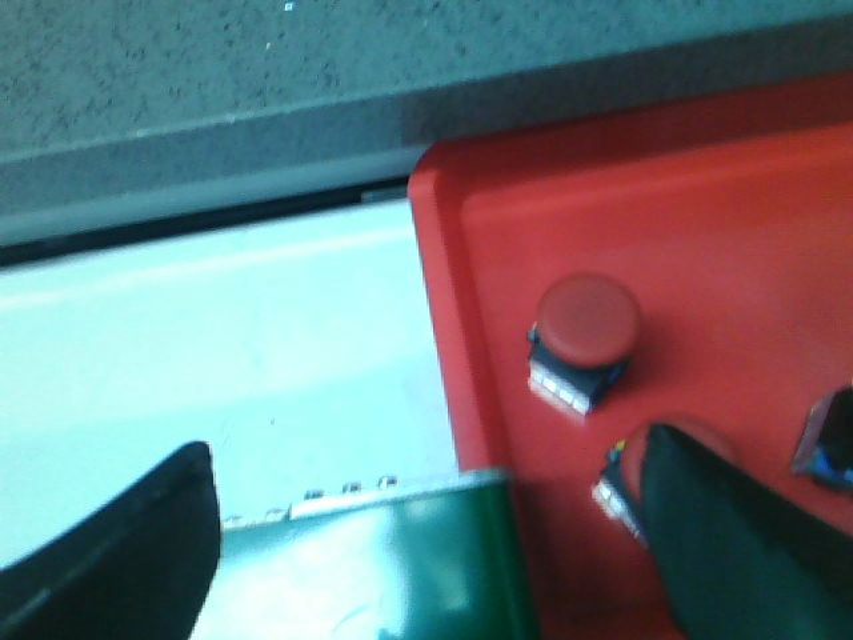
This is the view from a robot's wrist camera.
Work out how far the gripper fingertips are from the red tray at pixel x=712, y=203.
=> approximately 27.5 cm
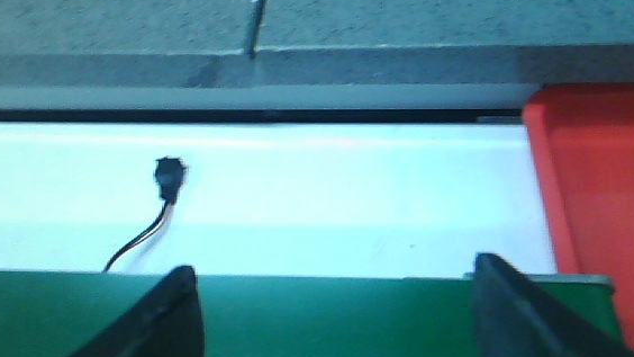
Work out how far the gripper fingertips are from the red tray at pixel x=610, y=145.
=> approximately 37.8 cm
